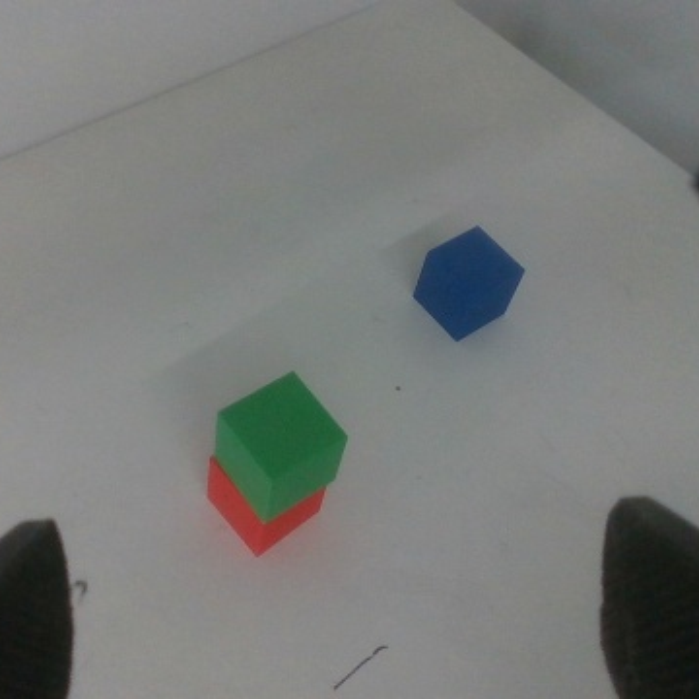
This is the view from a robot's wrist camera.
Question: Which horizontal direction in the camera image points from the green cube at pixel (280, 435) toward the blue cube at pixel (470, 272): left or right?
Answer: right

Question: Discarding the one that sits higher in the picture, which of the green cube at pixel (280, 435) or the blue cube at pixel (470, 272) is kept?
Answer: the green cube

Question: Moving the blue cube at pixel (470, 272) away from the photo's centre by pulling: which side is the puller on, right or left?
Answer: right

Question: After turning the picture upside down, would the blue cube at pixel (470, 272) end up nearer the top edge than the green cube at pixel (280, 435)?
Answer: no

